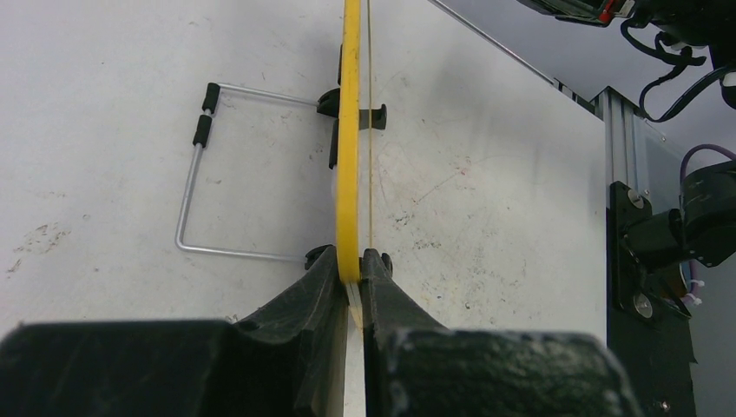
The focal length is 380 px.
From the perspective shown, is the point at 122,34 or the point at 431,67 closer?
the point at 122,34

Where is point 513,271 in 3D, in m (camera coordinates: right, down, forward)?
(0.154, 0.060, 0.390)

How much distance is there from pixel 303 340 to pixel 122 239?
0.833 feet

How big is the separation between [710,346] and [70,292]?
669 millimetres

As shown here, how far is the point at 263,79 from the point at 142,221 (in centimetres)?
17.6

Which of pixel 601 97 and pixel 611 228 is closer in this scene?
pixel 611 228

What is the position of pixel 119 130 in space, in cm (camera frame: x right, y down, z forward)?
(-19.2, -6.4, 28.9)

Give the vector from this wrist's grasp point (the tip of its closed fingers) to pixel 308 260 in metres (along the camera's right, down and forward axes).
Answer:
(-0.040, 0.020, 0.148)

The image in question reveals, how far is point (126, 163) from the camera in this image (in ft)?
0.93

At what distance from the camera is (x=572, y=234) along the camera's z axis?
1.479ft

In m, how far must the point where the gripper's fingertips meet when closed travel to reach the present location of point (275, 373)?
0.10

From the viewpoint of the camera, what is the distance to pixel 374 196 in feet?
1.18

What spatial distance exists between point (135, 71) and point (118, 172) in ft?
0.32

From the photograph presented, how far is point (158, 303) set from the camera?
25.4 centimetres

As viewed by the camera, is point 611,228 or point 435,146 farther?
point 611,228

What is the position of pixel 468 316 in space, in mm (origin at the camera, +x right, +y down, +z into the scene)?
(95, 95, 346)

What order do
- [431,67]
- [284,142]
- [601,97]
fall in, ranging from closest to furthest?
1. [284,142]
2. [431,67]
3. [601,97]

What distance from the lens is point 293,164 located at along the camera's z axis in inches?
13.34

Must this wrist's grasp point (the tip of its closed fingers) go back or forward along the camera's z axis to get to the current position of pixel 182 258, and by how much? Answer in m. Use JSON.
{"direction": "forward", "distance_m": 0.122}

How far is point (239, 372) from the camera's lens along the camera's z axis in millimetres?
37

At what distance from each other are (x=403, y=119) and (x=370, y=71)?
0.214 feet

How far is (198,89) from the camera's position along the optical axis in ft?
1.08

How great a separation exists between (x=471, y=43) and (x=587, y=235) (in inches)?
11.94

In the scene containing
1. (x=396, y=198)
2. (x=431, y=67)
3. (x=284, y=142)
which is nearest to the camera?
(x=284, y=142)

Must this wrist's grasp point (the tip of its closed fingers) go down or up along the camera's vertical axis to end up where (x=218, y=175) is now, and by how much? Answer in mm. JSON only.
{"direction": "up", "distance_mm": 48}

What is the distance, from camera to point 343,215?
0.10m

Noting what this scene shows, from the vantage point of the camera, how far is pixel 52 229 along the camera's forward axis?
0.25 metres
